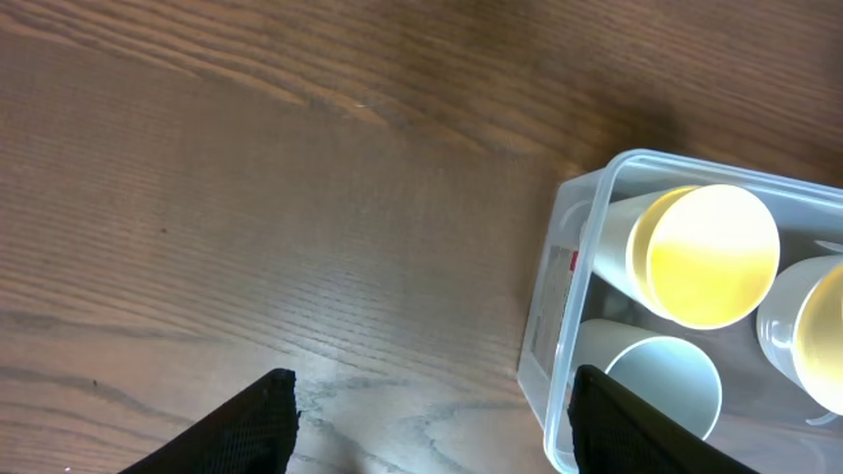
Prompt: What's the sideways correction so the jaws line up with the container at (777, 432)? [cm]
Response: 29.5 centimetres right.

Prompt: Determine the axial distance between the fingertips and the container at (777, 432). [cm]
Response: 17.7 centimetres.

Prompt: What's the tool-frame vertical offset between the gripper's line and the container at (777, 432)? [cm]
Response: 23.0 centimetres down.

